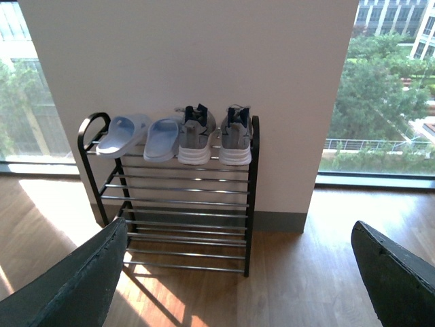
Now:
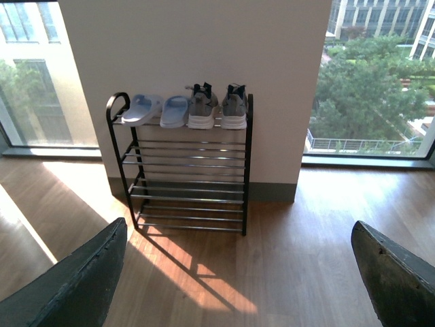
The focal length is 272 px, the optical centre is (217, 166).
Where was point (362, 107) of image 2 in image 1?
[363, 107]
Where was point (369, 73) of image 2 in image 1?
[370, 73]
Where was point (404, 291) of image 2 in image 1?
on the gripper
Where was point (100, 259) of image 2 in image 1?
on the gripper
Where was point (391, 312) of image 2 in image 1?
on the gripper
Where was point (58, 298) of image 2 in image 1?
on the gripper
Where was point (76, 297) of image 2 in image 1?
on the gripper
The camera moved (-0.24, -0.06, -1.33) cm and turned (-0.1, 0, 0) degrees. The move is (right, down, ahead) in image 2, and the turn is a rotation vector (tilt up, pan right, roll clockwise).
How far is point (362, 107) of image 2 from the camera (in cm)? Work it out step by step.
In image 1: (363, 107)
Lens distortion: small
With the camera's turn undone = (363, 107) rotated by (0.1, 0, 0) degrees = (363, 107)
Parallax in x = 363 - 362 = 1 px, too small to triangulate
Estimated depth ≈ 142.5 cm
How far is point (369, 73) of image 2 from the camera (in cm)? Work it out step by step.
In image 1: (370, 73)
Lens distortion: small
With the camera's turn undone = (370, 73) rotated by (0.1, 0, 0) degrees = (370, 72)
Parallax in x = 370 - 369 = 1 px, too small to triangulate
Estimated depth ≈ 133.0 cm
